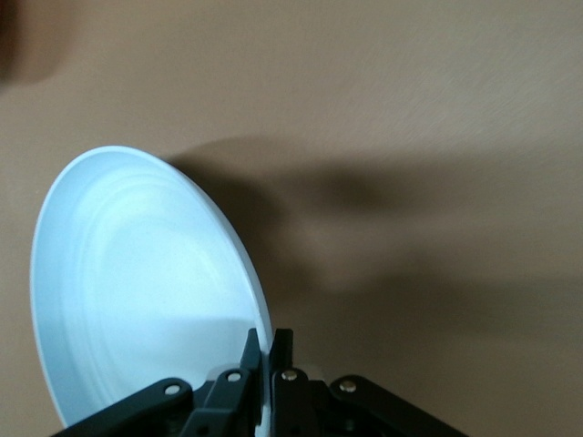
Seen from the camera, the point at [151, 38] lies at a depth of 215 millimetres.
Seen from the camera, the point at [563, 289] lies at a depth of 160 millimetres.
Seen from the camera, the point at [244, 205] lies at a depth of 213 millimetres.
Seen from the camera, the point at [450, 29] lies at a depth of 159 millimetres.
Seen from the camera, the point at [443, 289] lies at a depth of 181 millimetres.
